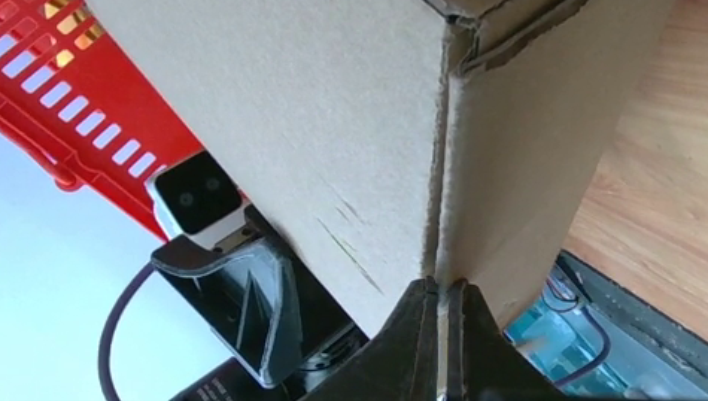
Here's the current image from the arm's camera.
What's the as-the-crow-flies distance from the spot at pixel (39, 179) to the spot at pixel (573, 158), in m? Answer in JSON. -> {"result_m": 0.816}
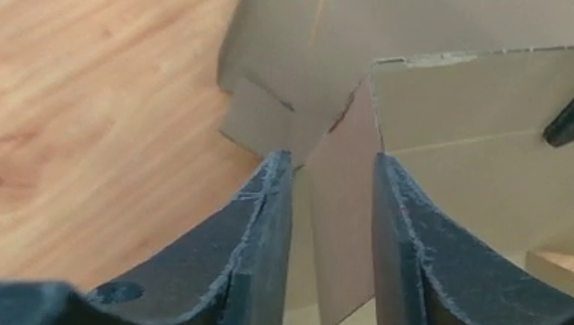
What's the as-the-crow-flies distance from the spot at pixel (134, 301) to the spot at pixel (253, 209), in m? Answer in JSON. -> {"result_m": 0.038}
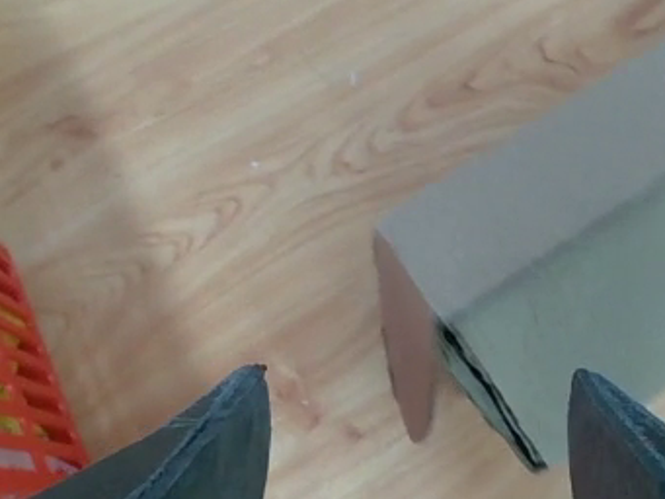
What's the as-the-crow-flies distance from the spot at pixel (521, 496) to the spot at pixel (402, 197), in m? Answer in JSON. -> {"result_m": 0.149}
